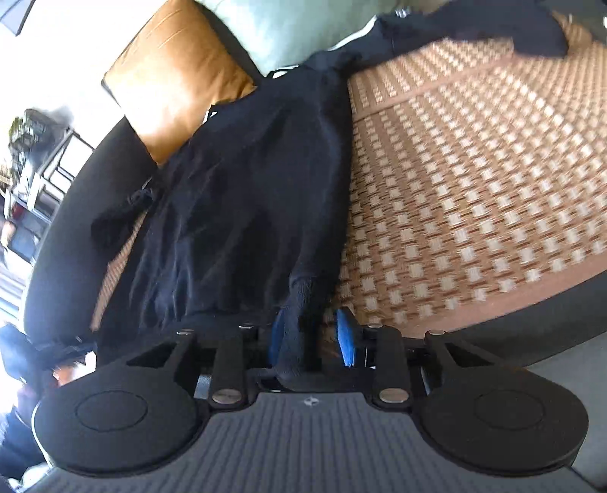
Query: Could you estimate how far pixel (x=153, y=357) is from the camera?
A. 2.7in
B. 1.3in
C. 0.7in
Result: A.
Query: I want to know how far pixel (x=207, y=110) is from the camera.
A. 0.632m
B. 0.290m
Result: A.
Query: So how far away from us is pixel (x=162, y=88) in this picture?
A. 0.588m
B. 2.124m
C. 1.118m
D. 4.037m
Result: A.
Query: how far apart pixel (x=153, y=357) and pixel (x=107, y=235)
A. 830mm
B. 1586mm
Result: A.
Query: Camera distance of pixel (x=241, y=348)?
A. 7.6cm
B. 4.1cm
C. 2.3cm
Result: A.
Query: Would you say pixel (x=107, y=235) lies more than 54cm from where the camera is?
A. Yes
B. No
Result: A.
